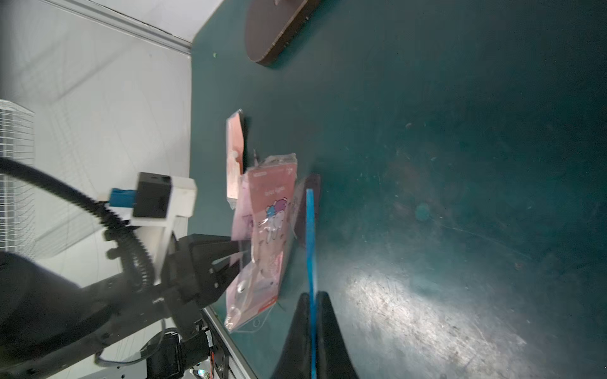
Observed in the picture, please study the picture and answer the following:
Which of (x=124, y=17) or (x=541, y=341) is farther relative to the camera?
(x=124, y=17)

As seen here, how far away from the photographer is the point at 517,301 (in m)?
0.141

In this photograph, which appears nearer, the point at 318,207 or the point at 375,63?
the point at 375,63

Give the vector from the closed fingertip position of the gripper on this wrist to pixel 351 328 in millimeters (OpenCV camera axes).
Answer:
(45, 95, 141)

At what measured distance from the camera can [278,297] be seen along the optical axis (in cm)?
33.2

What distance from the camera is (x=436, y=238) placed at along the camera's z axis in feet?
0.581

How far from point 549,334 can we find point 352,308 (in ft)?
0.485

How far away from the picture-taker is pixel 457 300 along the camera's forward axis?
165 mm

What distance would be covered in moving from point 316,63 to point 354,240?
0.719ft

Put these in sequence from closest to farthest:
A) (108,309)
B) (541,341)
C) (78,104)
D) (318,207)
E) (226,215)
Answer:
1. (541,341)
2. (108,309)
3. (318,207)
4. (226,215)
5. (78,104)

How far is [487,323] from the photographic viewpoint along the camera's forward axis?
0.152 meters

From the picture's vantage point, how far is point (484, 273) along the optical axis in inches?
6.06

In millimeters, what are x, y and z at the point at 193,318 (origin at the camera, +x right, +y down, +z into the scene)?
(-111, 121, 209)

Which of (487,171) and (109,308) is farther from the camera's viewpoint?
(109,308)

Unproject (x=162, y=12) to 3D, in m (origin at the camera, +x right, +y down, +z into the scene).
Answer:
(-0.396, -0.447, 0.582)

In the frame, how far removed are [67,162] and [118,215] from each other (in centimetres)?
60.5

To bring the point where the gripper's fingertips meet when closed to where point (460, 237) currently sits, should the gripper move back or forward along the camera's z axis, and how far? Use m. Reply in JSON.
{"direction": "forward", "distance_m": 0.071}

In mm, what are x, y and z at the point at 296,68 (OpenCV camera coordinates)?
(-15, -164, 315)

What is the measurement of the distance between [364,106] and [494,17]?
0.365ft

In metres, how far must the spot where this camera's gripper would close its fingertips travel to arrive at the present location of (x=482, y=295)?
0.139

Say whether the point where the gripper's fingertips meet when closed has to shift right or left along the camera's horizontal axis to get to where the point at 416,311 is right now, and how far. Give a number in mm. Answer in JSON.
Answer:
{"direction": "right", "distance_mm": 92}

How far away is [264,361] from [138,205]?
33.1 cm

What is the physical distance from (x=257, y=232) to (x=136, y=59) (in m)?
0.701

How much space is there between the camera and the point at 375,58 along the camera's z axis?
8.74 inches

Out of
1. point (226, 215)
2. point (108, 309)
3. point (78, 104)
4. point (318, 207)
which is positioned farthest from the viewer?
point (78, 104)

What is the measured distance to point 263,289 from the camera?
269 millimetres

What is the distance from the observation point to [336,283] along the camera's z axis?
25.1 cm
